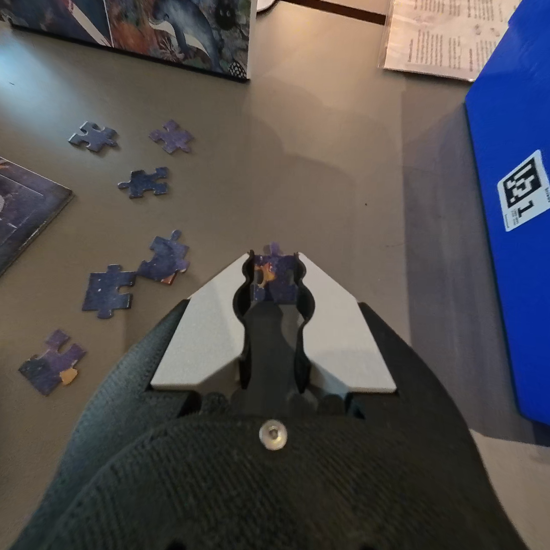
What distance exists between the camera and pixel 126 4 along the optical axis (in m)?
0.214

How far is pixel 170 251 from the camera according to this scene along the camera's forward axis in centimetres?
16.8

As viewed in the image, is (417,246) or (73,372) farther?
(417,246)

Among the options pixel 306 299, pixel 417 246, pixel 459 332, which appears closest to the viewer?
pixel 306 299

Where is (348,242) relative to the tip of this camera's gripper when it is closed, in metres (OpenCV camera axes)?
(0.054, -0.010, 0.017)

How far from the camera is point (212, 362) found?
0.226ft

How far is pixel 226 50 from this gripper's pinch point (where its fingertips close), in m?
0.207

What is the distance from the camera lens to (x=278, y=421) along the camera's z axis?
52mm

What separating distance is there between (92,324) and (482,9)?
1.633 ft

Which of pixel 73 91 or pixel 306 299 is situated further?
pixel 73 91

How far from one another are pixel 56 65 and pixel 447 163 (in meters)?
0.392

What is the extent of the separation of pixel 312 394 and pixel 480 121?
0.249 metres

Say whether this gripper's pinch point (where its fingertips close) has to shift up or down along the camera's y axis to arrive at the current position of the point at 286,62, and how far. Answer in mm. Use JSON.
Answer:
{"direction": "up", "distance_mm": 205}

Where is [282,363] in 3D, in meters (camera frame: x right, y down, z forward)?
(0.005, 0.055, 0.143)

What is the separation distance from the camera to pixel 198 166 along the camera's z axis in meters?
0.194

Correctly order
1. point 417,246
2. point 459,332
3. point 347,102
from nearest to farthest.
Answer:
1. point 459,332
2. point 417,246
3. point 347,102

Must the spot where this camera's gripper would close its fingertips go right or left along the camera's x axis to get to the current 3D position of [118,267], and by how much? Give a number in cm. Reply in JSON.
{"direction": "left", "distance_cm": 11.1}

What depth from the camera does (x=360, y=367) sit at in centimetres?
6.8

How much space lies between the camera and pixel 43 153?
0.199 metres

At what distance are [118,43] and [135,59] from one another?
0.019 meters

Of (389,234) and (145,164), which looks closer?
(389,234)

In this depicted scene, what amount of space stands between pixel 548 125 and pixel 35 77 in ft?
1.393

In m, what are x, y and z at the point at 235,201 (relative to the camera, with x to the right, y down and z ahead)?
(-0.031, -0.058, 0.183)

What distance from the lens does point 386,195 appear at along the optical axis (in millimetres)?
183

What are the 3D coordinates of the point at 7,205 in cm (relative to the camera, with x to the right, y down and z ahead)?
(-21.0, -5.4, 18.1)

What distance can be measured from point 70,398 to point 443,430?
0.605 feet

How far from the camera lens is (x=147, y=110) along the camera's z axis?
0.216 m
